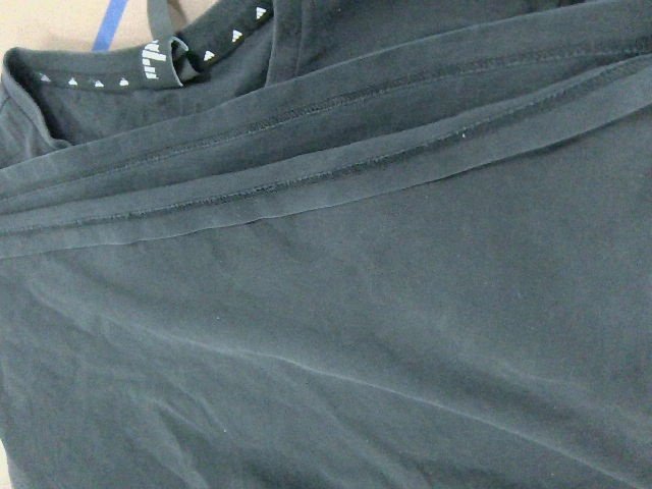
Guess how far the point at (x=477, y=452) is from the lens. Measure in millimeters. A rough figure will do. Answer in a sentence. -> I'd estimate 299 mm.
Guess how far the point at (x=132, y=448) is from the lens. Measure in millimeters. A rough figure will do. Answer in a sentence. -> I'd estimate 379 mm.
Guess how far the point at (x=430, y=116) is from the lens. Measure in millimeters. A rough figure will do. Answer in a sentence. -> I'd estimate 253 mm.
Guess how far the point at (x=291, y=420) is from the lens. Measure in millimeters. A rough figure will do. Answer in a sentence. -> I'd estimate 324 mm.
